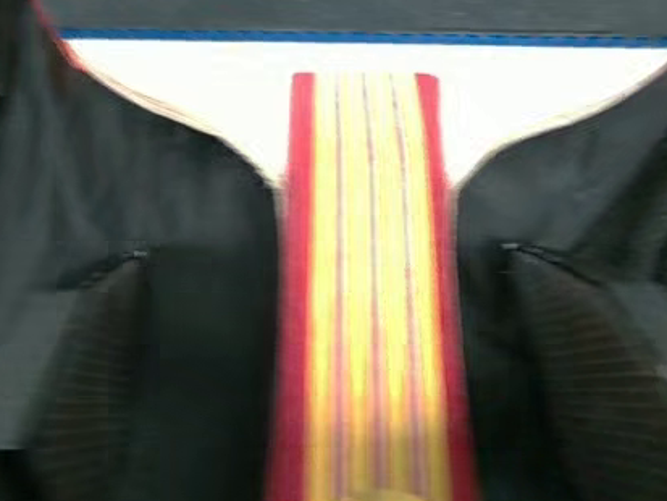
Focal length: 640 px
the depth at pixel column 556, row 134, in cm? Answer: 11.7 centimeters.
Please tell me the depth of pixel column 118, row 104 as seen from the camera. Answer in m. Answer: 0.115 meters.
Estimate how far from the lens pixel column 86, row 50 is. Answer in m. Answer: 0.118 meters.
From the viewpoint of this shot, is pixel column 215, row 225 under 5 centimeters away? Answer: No.
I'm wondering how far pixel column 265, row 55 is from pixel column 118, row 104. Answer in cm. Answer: 2.9 centimeters.
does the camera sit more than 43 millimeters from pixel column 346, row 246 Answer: Yes.
